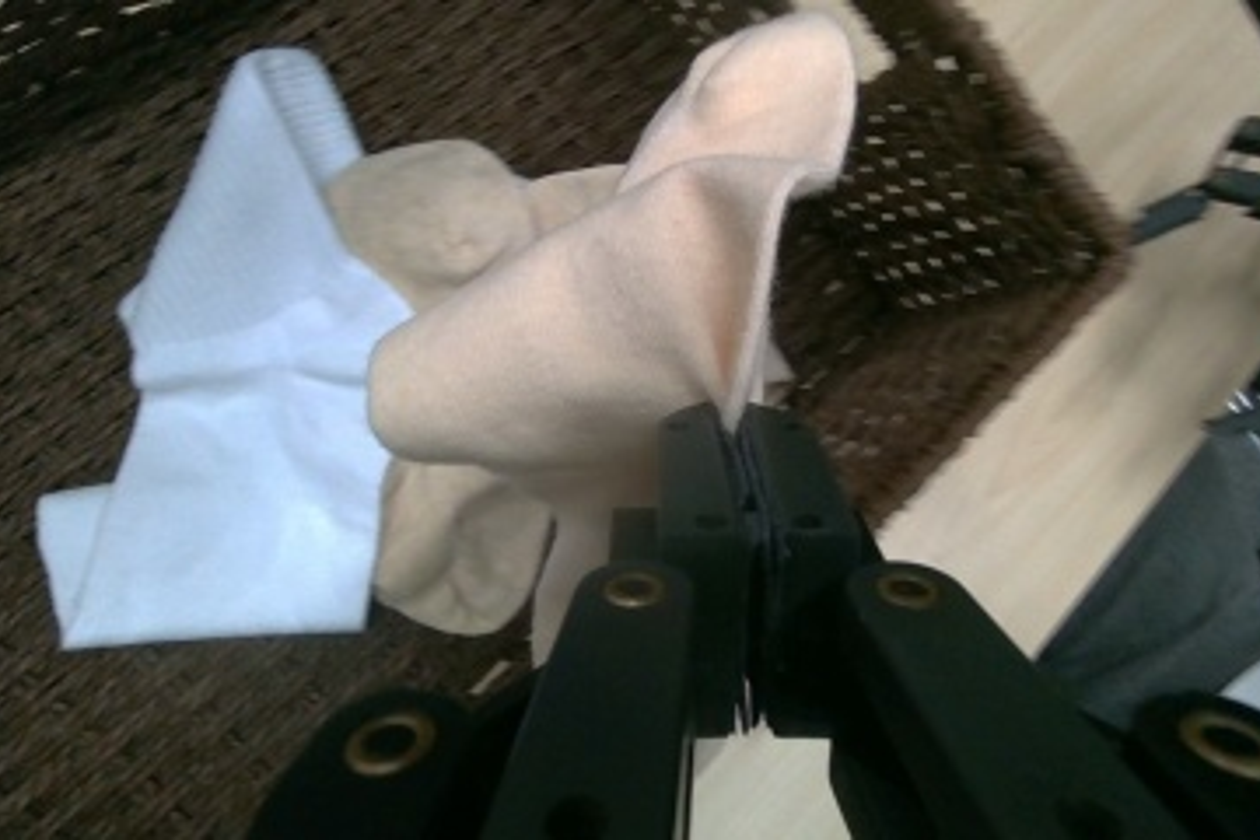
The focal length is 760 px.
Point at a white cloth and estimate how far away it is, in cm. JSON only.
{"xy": [225, 544], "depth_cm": 23.2}
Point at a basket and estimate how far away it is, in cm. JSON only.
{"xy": [950, 260], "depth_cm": 27.6}
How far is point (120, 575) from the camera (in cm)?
22.5
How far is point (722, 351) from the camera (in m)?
0.109
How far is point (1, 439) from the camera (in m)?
0.229
